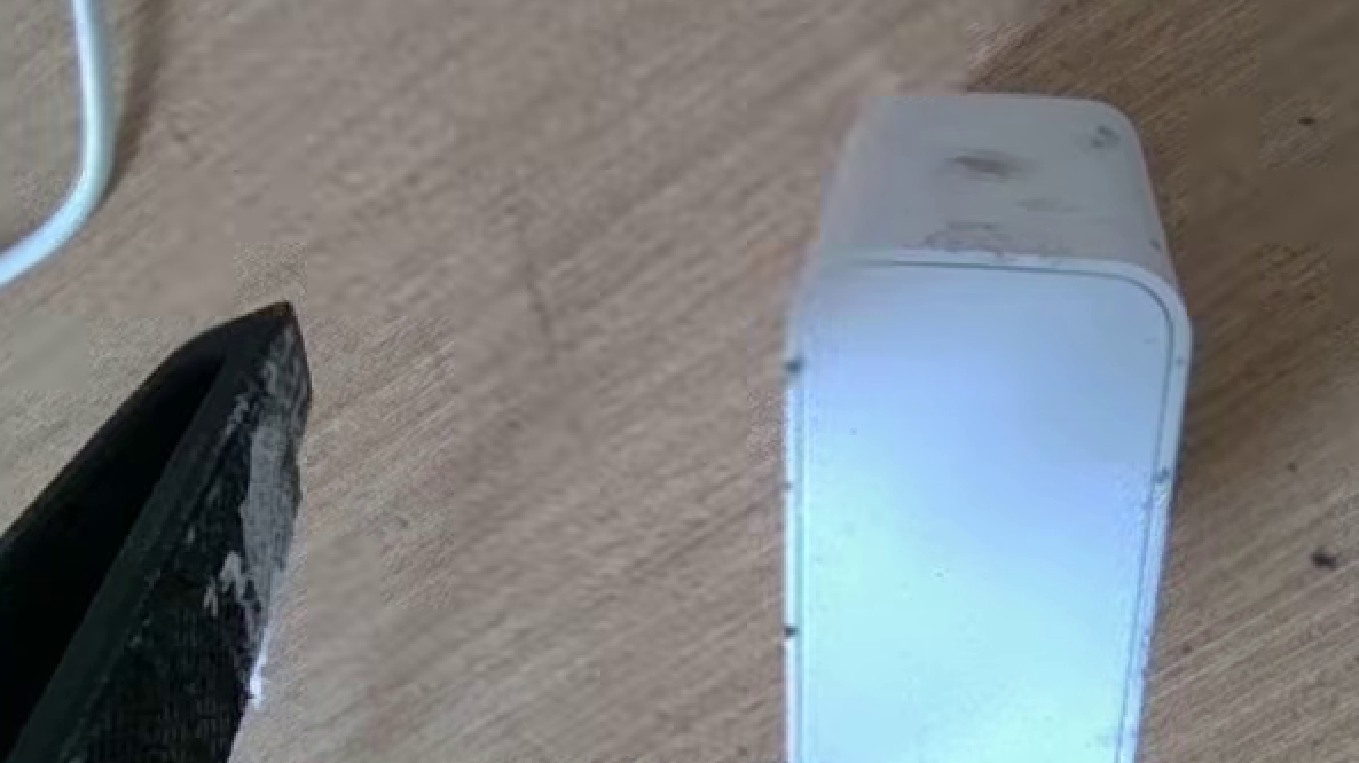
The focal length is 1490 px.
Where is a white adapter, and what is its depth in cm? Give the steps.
Pixel: (986, 324)
Endpoints: (786, 505), (1163, 536)
Span in pixels = √((1163 − 786)² + (536 − 505)²) = 378 px
Actual span ≈ 2.8 cm
Depth = focal length × actual span ÷ span in pixels = 1490 × 2.8 ÷ 378 = 11.0 cm
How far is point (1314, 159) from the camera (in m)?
0.15
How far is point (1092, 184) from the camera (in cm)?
12.2
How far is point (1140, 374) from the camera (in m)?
0.11
